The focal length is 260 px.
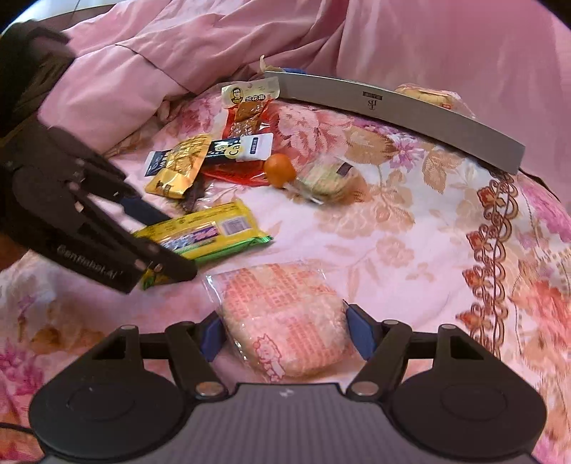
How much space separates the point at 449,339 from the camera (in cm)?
7.2

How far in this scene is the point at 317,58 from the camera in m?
0.436

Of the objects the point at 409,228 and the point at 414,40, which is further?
the point at 414,40

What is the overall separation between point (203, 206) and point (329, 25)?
47.6 centimetres

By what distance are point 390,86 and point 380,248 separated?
405mm

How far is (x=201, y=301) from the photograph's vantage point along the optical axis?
0.536 ft

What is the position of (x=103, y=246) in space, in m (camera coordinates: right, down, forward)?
(-0.094, -0.001, 0.111)

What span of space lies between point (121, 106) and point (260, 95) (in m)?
0.202

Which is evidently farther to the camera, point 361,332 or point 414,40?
point 414,40

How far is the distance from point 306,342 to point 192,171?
225 mm

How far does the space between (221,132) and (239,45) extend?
186 mm

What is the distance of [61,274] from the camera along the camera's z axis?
0.512 ft

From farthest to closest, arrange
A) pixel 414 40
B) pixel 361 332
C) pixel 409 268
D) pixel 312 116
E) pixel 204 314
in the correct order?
pixel 414 40
pixel 312 116
pixel 409 268
pixel 204 314
pixel 361 332

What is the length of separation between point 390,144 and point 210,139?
0.204 meters

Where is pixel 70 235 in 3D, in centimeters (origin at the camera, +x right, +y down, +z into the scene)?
(-10.2, -0.6, 9.3)

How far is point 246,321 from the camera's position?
10.8 cm

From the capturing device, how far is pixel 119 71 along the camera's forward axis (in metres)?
0.266

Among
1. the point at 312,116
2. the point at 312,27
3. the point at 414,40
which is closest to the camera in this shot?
the point at 312,116

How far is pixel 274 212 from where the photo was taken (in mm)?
241

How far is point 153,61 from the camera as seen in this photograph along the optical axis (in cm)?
29.4

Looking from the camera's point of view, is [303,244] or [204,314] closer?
[204,314]

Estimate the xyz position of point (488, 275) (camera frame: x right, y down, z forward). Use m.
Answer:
(0.180, 0.025, 0.186)

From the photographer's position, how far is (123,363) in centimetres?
5.7
